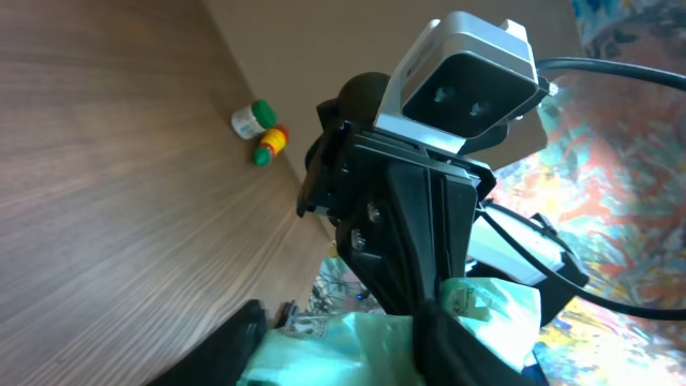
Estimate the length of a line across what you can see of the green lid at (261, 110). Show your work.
Physical size ≈ 5.9 cm
Endpoints: (256, 102), (271, 125)
Size in the image = sqrt((271 - 256)^2 + (125 - 102)^2) = 27 px
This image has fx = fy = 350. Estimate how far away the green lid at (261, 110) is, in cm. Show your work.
Depth = focal length * physical size / size in the image = 350 * 5.9 / 27 = 76.5 cm
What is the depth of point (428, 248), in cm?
14.4
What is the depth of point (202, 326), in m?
0.470
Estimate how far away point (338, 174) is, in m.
0.170
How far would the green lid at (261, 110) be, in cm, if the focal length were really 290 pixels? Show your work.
Depth = focal length * physical size / size in the image = 290 * 5.9 / 27 = 63.4 cm
